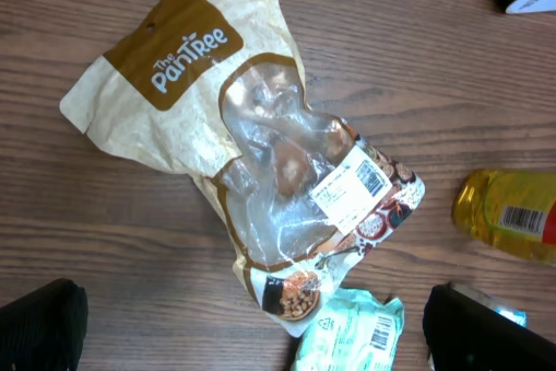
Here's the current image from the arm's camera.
Operator: need to line up on the mint-green pack, how much each way
Measure in centimeters.
Robot: right by 7.5 centimetres and down by 14.6 centimetres
Operator: Should the hand be moved left or right to match up with the snack bag seen at (187, 103)?
Robot: left
Operator: To aim at the snack bag seen at (187, 103), must I shift up or down in what my camera sees?
Robot: up
Operator: Which way to the yellow bottle from the tool tip, left or right?
Robot: right
Operator: After a 6 centimetres push forward along its pointing axis, is the end effector still shy of the mint-green pack? True or false?
Robot: true
Operator: Question for the scene: gripper goes 20 centimetres ahead in its facing direction — is the yellow bottle still beyond it? True or false?
Robot: false
Operator: How far away along the pointing direction is the snack bag seen at (187, 103) from the gripper fingertips? Measure in centimeters.
Robot: 12.6 centimetres
